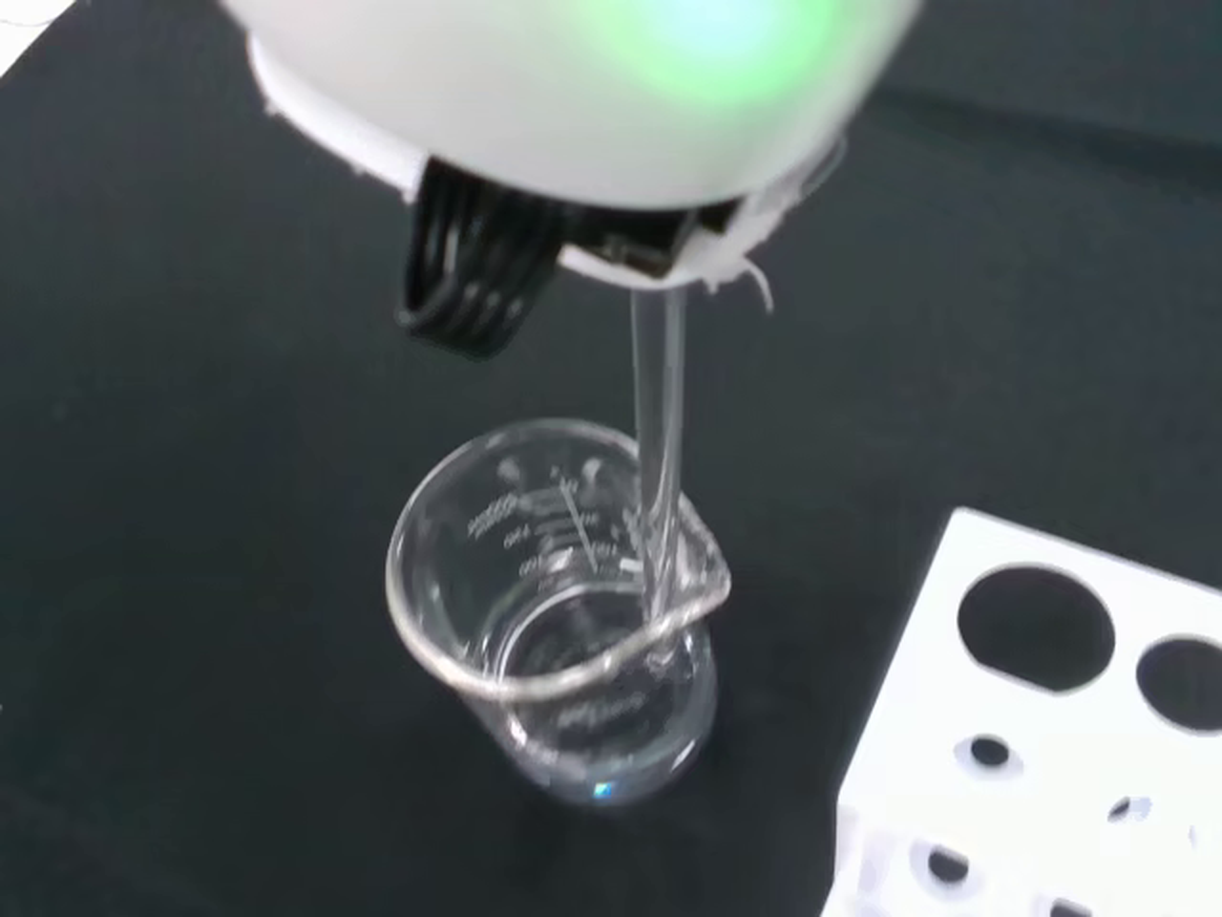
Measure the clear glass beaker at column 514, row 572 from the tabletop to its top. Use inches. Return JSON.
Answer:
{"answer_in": 3.9}
